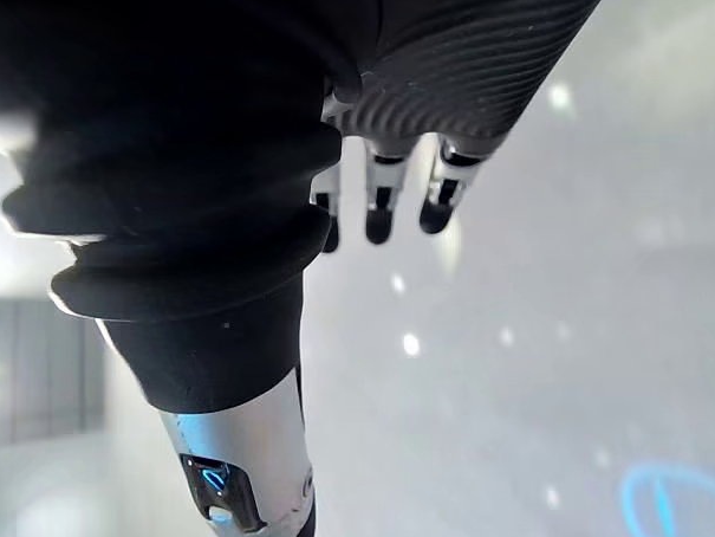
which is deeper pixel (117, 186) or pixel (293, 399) pixel (293, 399)
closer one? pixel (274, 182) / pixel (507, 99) pixel (274, 182)
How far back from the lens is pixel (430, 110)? 8.6 cm
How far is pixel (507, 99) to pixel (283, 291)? 6.7 cm
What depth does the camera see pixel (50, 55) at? 3.7 cm
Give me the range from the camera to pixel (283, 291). 7.2 cm
